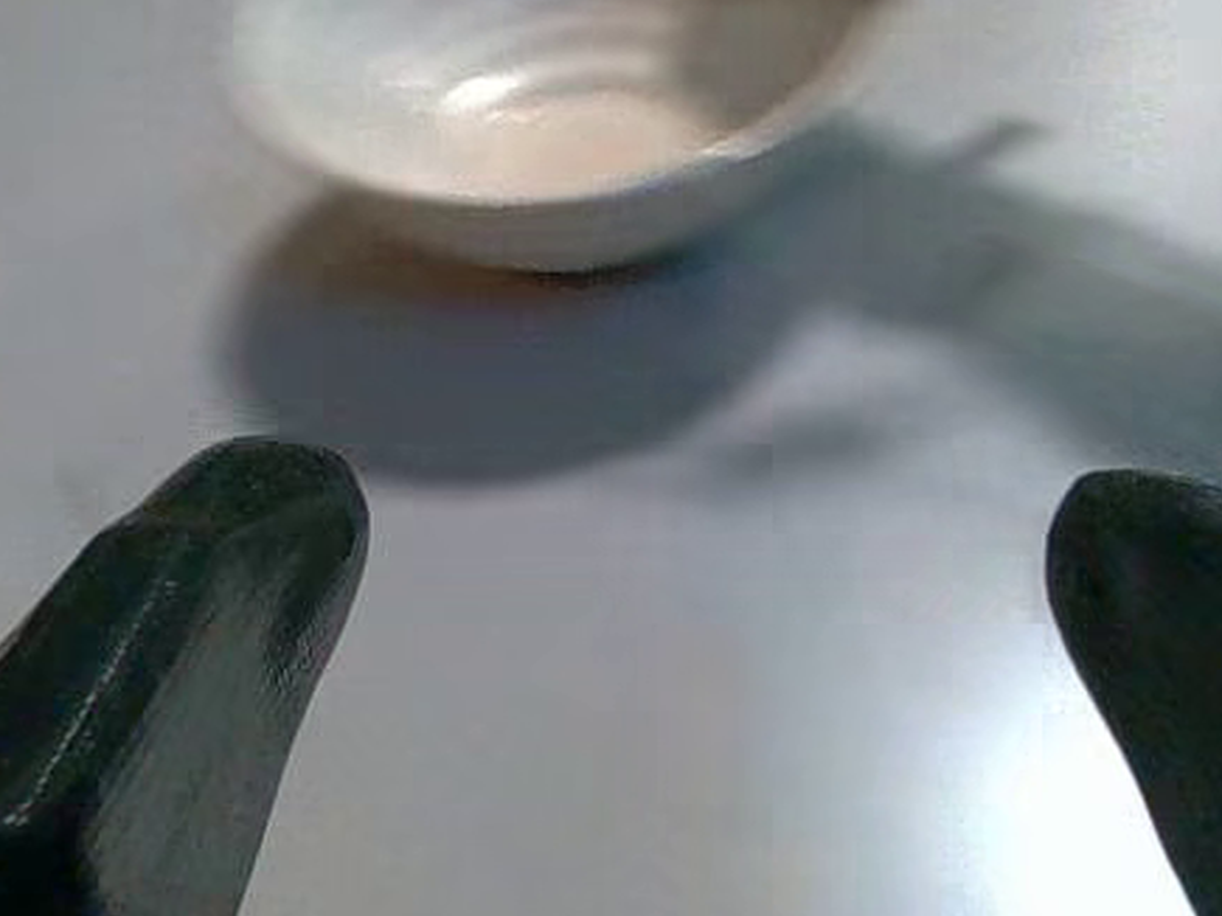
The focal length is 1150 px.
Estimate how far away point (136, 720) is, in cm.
6.2
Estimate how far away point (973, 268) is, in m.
0.27
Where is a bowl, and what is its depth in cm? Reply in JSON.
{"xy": [509, 54], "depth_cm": 34.2}
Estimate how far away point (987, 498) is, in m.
0.22
